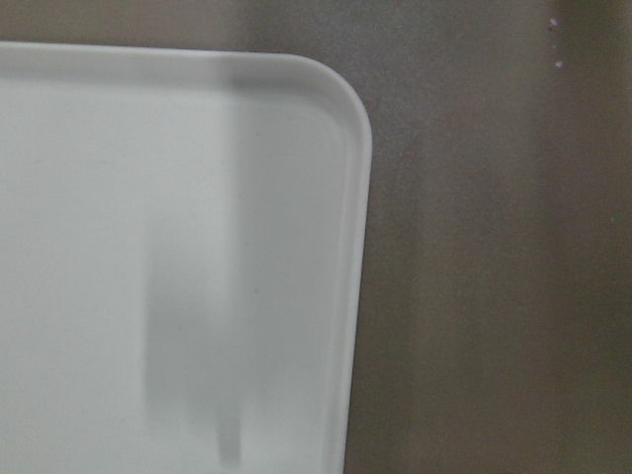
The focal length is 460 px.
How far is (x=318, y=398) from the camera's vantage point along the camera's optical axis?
0.164m

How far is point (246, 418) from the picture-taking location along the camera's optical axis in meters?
0.166

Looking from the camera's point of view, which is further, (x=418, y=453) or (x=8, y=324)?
(x=8, y=324)

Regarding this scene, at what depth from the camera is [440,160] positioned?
0.172 meters

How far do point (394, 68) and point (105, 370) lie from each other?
6.34 inches

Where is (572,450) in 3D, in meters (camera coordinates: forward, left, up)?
(0.154, -0.087, -0.073)

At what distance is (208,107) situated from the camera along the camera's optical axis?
7.22 inches

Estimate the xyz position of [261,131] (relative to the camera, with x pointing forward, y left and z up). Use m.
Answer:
(0.180, 0.022, 0.041)

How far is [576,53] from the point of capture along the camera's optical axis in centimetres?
17.1

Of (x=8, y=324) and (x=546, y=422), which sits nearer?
(x=546, y=422)

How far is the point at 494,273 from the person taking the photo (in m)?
0.164

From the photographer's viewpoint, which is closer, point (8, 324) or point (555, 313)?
point (555, 313)

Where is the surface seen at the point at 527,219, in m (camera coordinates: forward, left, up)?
(0.166, -0.076, 0.006)

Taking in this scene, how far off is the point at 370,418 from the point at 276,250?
7.0 cm

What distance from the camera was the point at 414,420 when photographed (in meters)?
0.161

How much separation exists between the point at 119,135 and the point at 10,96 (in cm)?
5.5

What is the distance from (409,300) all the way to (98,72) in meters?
0.157

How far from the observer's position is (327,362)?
16.5 centimetres

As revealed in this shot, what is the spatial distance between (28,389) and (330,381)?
11.8 centimetres

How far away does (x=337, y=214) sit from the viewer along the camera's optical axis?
0.172 meters

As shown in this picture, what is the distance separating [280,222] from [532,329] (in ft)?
0.323
